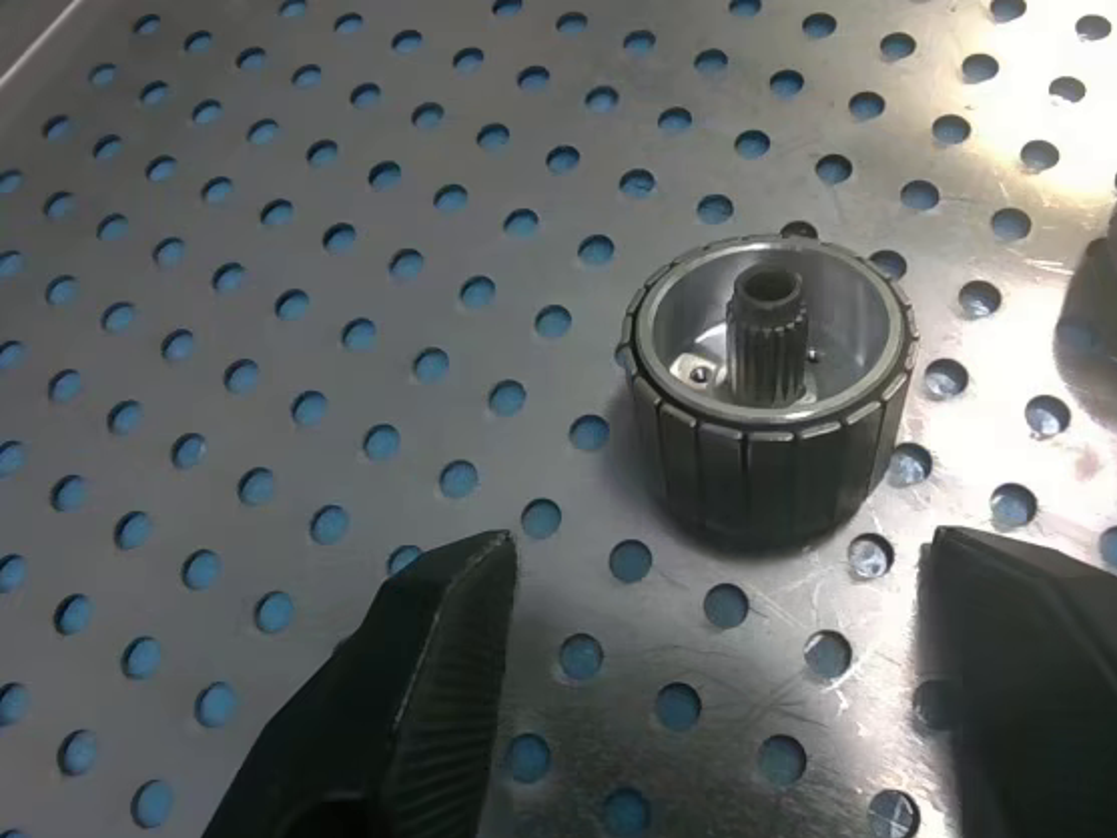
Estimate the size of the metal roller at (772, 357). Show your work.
Actual size ≈ 4.0 cm
Edge pixels: (746, 239), (811, 534)
Size in the image = √((811 - 746)² + (534 - 239)²) = 302 px
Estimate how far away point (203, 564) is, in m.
0.121
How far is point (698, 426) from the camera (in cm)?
9.2
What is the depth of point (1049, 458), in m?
0.111
